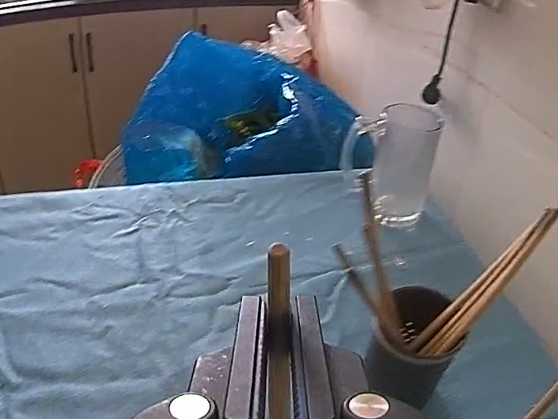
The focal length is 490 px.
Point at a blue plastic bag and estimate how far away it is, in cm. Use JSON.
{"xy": [228, 113], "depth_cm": 97.0}
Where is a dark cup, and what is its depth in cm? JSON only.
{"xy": [412, 362], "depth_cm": 35.9}
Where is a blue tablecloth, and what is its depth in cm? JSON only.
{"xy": [60, 287], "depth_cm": 50.6}
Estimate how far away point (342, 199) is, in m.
0.698
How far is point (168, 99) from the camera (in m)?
0.868
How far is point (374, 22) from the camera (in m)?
1.058
